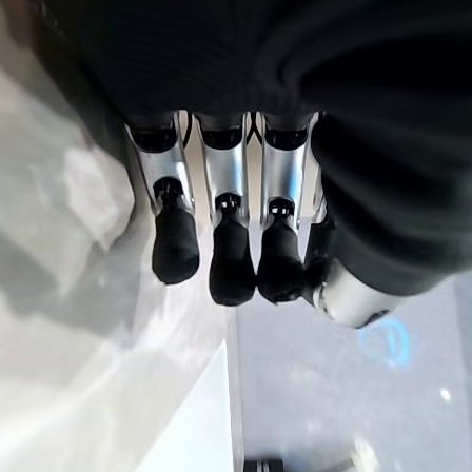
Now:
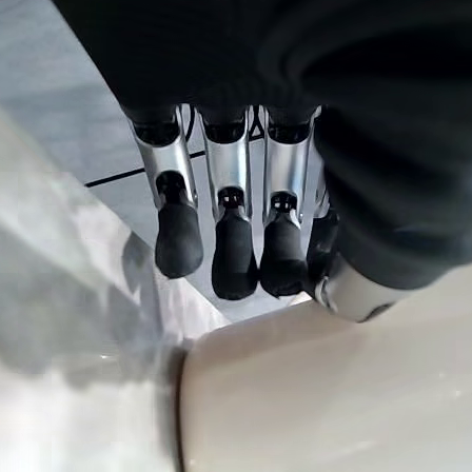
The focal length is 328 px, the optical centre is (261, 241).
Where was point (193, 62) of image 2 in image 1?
on the gripper
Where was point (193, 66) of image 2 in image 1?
on the gripper
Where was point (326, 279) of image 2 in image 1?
on the gripper
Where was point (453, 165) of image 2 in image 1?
on the gripper
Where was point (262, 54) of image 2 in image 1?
on the gripper
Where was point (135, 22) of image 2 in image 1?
on the gripper
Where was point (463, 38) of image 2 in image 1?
on the gripper
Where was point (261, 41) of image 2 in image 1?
on the gripper
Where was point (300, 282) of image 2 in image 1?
on the gripper
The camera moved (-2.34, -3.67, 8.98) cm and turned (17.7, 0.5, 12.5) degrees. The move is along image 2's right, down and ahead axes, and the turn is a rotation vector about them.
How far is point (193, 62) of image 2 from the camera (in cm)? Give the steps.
In image 1: it moves with the camera, so can't triangulate
Depth by eye ≈ 6.8 cm
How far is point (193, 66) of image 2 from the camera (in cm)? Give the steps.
In image 1: it moves with the camera, so can't triangulate
Depth by eye ≈ 6.9 cm
